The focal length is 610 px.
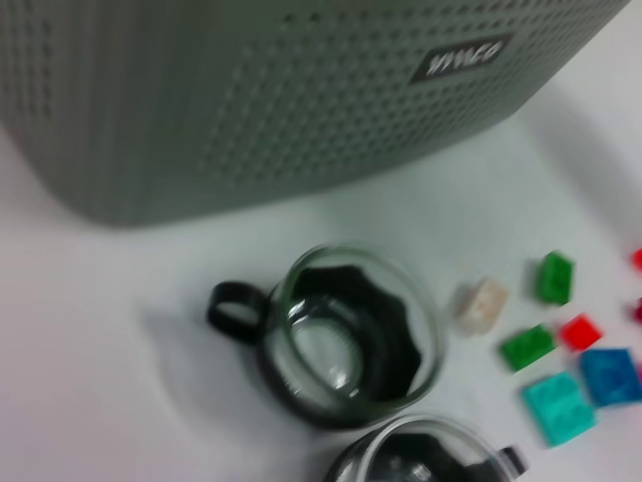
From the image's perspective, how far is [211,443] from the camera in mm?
247

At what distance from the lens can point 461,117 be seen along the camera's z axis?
1.138 feet

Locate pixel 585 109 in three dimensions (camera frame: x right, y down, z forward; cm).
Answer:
(21.8, -10.9, 49.9)

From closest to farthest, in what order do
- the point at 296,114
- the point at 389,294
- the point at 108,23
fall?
the point at 108,23 < the point at 296,114 < the point at 389,294

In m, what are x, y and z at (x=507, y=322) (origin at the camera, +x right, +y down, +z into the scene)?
(0.107, 0.044, 0.343)

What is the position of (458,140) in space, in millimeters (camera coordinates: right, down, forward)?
(92, -67, 391)

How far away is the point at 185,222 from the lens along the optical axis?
293mm

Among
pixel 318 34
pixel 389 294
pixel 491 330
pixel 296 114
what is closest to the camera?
pixel 318 34

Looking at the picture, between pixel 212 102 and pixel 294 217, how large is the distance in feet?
0.39

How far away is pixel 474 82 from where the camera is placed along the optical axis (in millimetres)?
310

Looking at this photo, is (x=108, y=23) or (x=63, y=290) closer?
(x=108, y=23)

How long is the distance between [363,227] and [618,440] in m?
0.18

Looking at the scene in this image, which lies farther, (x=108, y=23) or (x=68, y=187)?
(x=68, y=187)

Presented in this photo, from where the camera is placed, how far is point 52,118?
0.23 meters

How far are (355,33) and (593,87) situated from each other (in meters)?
0.38

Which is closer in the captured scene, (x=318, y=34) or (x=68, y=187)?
(x=318, y=34)

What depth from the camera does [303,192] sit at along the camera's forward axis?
1.059ft

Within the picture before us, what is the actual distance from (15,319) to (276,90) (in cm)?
13.5

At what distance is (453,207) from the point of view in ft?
1.23

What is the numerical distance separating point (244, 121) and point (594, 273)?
0.27 meters

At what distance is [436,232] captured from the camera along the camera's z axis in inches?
14.09

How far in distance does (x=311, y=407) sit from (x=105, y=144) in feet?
0.42

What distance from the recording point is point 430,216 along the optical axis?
1.191ft
